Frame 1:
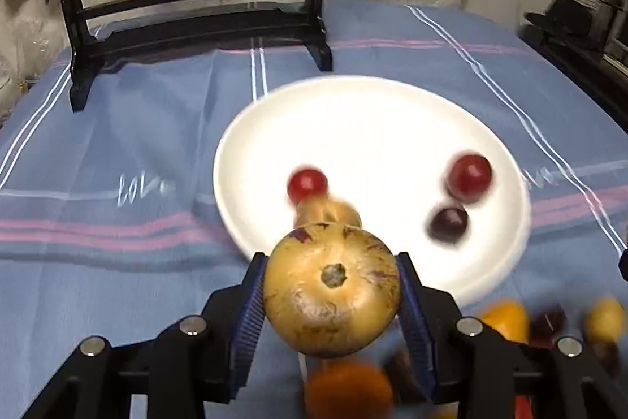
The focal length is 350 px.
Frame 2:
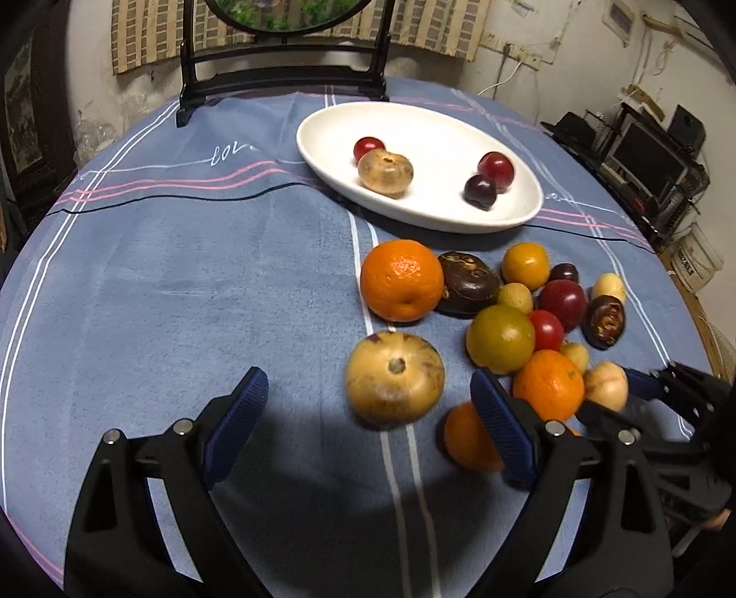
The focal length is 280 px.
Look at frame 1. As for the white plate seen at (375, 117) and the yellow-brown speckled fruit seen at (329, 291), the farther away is the white plate.
